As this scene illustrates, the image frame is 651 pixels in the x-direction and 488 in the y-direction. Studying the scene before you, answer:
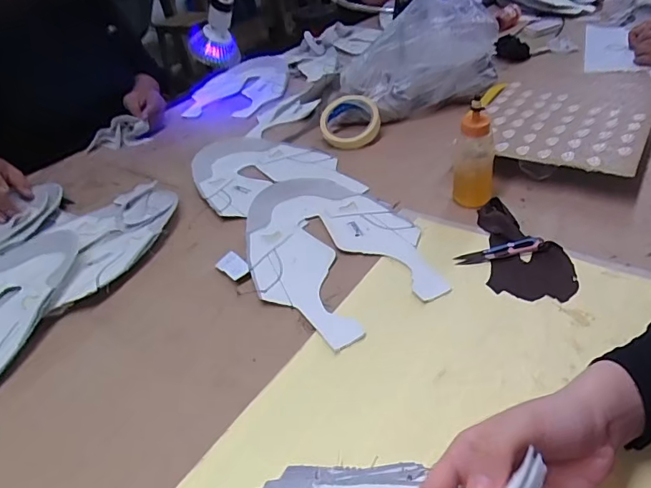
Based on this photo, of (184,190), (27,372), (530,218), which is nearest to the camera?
(27,372)

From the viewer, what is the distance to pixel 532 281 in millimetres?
470

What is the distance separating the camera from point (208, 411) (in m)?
0.42

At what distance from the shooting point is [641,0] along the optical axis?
1225 millimetres

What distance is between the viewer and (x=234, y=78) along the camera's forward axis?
1039mm

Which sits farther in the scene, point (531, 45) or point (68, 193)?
point (531, 45)

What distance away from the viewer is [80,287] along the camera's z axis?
0.55m

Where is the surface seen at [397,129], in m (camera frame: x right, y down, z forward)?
(0.127, -0.196, 0.807)

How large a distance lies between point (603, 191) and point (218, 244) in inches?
19.45

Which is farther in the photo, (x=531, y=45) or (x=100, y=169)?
(x=531, y=45)

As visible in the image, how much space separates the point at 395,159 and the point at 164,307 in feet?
1.36

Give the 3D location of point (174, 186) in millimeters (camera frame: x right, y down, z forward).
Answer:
(-219, -84, 737)

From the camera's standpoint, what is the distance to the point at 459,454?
0.26 metres

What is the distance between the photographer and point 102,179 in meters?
0.78

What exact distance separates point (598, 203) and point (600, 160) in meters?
0.05

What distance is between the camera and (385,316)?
1.537ft

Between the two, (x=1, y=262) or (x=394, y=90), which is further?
(x=394, y=90)

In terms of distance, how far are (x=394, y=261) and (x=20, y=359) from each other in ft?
1.26

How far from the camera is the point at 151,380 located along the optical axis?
0.46m

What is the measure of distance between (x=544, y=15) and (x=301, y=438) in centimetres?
144.6

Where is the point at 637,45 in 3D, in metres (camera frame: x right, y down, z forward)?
(0.695, -0.443, 0.986)

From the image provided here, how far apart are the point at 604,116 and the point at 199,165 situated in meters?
0.61

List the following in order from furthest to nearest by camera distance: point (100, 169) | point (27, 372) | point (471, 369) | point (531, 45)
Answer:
point (531, 45), point (100, 169), point (27, 372), point (471, 369)
